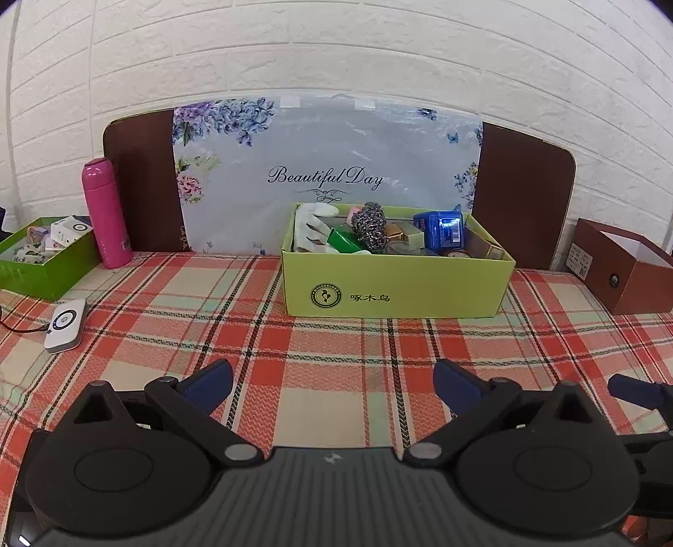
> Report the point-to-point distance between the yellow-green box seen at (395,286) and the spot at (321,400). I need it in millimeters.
~150 millimeters
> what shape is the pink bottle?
It's a tall, slim cylinder.
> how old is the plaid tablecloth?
Can't tell the tablecloth's age from a photo.
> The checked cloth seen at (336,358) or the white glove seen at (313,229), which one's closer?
the checked cloth
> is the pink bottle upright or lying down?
standing upright
